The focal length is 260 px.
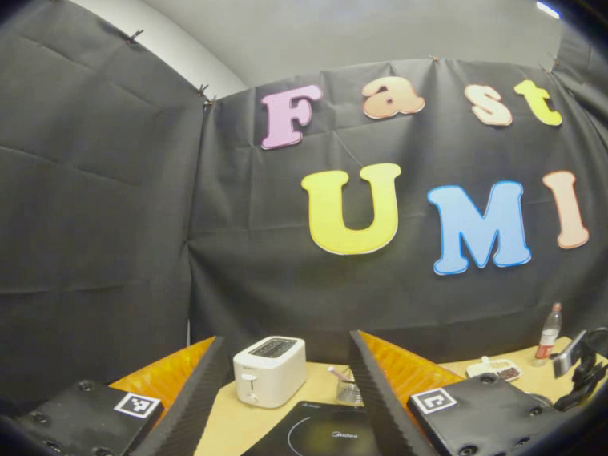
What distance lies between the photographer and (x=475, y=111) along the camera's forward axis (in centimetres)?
76.7

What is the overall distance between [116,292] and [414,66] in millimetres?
1608

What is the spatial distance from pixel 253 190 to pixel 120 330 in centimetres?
79.6

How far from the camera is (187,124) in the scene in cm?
111.3

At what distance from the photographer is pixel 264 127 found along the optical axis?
1.089 m

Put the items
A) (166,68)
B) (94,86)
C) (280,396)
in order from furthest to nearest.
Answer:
(166,68) → (94,86) → (280,396)

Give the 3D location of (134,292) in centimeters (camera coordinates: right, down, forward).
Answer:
(-58.1, 25.7, 72.3)

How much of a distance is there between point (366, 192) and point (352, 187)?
0.053 m

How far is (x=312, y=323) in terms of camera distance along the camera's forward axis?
0.854 m

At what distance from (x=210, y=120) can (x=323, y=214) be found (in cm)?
88.8

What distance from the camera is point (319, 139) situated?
0.979 m

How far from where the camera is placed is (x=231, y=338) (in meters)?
0.930

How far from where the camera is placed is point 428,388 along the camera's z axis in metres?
0.078

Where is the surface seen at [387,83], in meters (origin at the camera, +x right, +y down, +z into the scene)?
(0.386, -0.717, 0.924)

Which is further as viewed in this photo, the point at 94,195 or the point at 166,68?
the point at 166,68

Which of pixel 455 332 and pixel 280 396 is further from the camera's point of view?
pixel 455 332

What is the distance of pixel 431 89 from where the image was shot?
0.846m

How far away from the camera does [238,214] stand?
3.330 ft

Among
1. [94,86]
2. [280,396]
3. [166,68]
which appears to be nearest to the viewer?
[280,396]

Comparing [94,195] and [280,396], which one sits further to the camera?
[94,195]

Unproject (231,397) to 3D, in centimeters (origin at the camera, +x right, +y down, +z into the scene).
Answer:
(-19.6, 55.8, 56.6)

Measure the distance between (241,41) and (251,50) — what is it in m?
0.165

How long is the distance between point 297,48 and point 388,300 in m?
2.578
